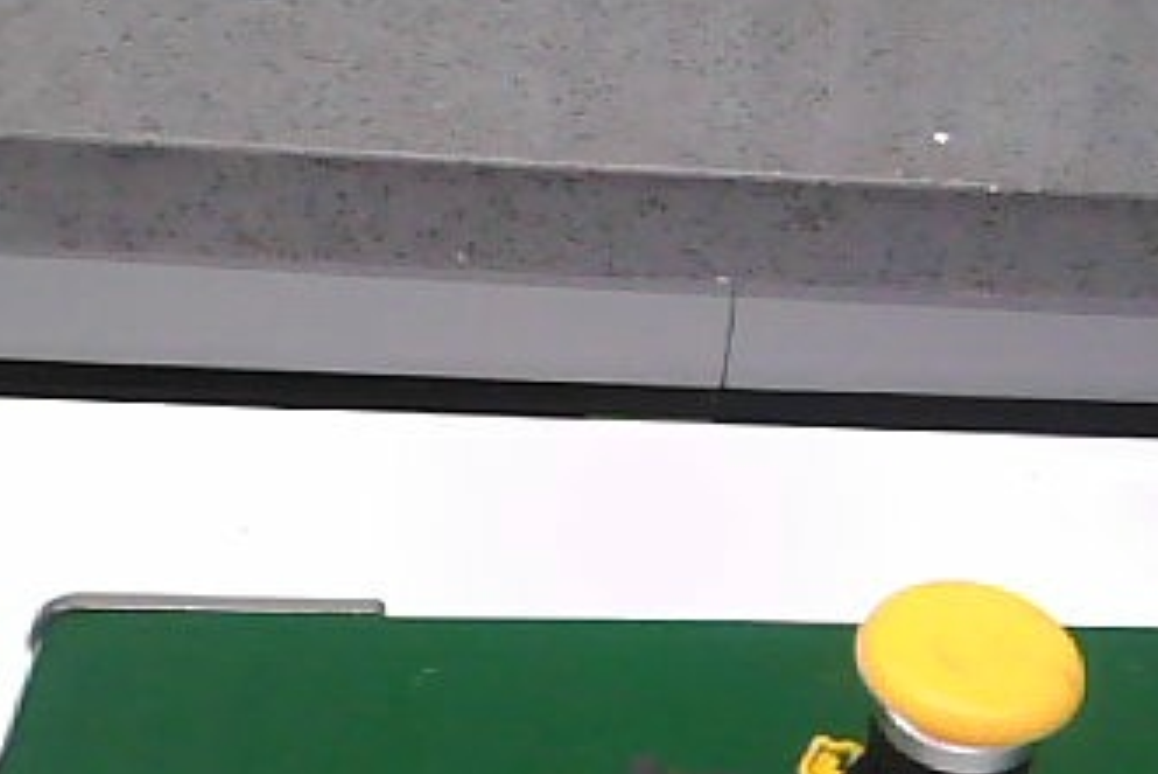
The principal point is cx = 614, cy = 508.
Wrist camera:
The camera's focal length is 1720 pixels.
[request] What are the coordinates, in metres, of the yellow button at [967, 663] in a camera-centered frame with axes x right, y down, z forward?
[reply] [0.059, 0.026, 0.290]
